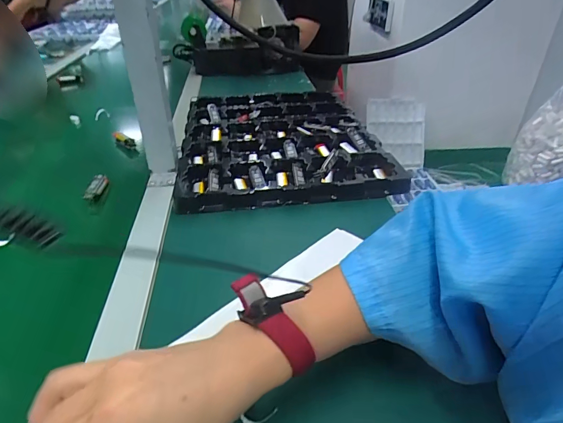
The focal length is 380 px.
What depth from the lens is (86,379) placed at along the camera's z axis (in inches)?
8.82

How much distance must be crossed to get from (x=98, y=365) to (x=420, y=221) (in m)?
0.246

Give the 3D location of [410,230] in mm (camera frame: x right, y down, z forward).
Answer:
(99, 15, 291)

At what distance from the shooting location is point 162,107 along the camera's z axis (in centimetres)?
55.1

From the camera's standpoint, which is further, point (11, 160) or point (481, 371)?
point (11, 160)

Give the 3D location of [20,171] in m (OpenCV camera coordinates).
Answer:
(-0.698, -0.106, 1.016)

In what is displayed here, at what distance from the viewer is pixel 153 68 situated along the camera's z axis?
0.508 metres

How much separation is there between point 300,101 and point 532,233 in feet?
2.260

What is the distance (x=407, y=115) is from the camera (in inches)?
78.66

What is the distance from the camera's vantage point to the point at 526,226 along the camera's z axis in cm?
23.5

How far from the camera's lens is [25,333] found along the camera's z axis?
0.846 meters

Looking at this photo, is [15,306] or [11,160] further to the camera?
[11,160]

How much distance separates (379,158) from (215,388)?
45.5 centimetres

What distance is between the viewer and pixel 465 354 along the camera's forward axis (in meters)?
0.278

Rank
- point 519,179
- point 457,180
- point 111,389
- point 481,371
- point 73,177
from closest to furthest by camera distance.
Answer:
point 111,389
point 481,371
point 73,177
point 519,179
point 457,180

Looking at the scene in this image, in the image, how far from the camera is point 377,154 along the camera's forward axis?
595mm

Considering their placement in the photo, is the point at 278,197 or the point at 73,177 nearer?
the point at 278,197

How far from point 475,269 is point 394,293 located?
0.058 m

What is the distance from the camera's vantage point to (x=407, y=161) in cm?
205.0

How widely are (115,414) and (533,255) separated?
24.8cm

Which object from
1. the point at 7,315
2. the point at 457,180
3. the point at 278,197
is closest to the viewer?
the point at 278,197

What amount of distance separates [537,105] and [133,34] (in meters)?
1.888

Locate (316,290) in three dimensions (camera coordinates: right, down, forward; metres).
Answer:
(0.026, 0.058, 0.278)
